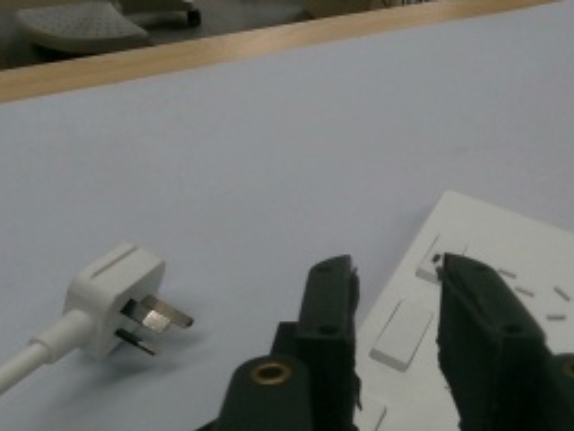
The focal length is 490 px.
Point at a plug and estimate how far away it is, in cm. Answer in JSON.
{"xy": [115, 286], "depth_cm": 16.3}
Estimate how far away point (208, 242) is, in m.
0.24
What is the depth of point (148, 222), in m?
0.25
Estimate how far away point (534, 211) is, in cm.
27.1
